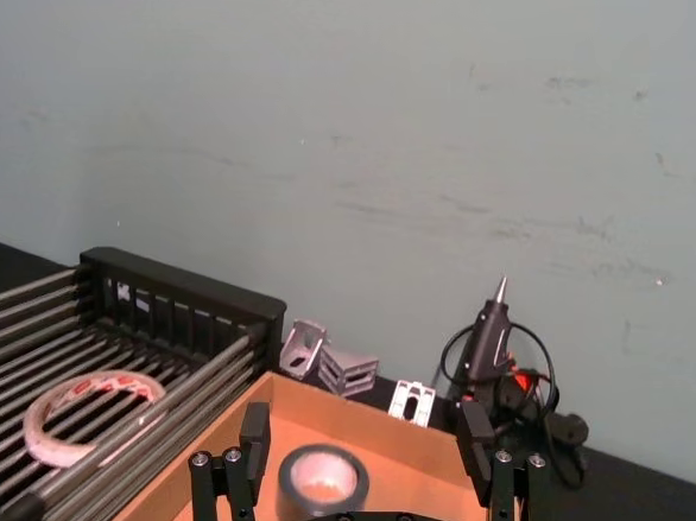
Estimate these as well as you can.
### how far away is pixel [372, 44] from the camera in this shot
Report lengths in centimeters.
39.4 cm.

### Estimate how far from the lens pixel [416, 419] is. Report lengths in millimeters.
388 mm.

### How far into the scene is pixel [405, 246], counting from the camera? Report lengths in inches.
16.8 in.

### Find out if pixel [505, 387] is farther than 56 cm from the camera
No.

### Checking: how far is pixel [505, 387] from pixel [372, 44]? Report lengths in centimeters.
30.1 cm.

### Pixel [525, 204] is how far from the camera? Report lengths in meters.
0.376 m.

